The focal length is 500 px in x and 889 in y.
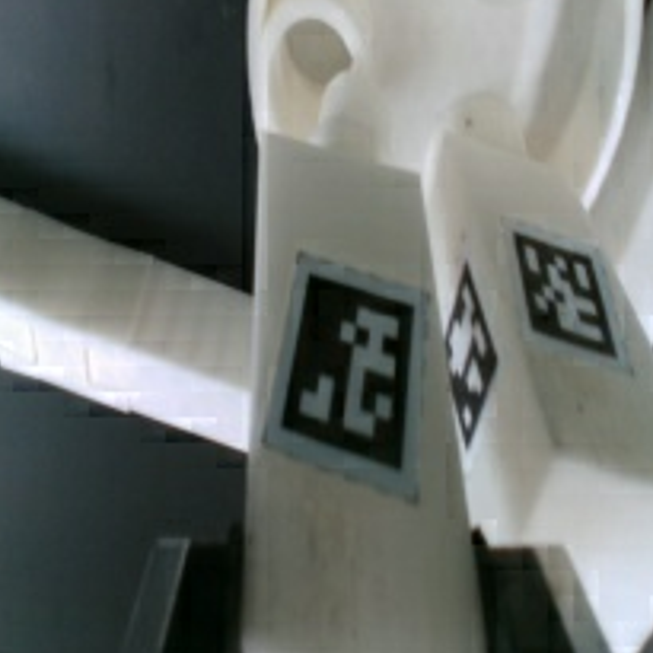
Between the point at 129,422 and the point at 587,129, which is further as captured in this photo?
the point at 129,422

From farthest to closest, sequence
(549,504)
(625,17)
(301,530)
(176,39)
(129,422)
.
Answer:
(129,422)
(176,39)
(625,17)
(549,504)
(301,530)

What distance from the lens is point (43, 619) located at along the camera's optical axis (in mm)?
332

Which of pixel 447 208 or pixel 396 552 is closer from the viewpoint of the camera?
pixel 396 552

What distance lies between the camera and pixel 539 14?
0.15 metres

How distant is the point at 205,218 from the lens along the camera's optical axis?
0.20 metres

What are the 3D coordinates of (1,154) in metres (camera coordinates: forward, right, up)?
(0.195, -0.126, 0.038)

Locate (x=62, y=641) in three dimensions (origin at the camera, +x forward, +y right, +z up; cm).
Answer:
(34.1, -17.8, -11.9)

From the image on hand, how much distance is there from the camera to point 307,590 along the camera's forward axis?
7.0 centimetres

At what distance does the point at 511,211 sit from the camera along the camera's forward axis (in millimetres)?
138

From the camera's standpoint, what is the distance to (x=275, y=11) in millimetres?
133

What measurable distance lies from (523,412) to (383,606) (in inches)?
2.23

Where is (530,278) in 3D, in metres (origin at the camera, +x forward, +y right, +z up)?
(0.127, 0.051, 0.007)

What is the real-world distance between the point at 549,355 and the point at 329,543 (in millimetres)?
69

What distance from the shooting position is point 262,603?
0.07m

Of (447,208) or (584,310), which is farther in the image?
(447,208)

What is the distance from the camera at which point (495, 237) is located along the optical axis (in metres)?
0.13

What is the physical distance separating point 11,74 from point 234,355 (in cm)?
9.8

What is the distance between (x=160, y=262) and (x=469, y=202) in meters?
0.13

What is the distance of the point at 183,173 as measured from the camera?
19.1cm

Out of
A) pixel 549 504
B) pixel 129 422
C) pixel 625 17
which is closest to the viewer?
pixel 549 504

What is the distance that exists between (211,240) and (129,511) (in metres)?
0.12

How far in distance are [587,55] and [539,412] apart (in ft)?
0.27
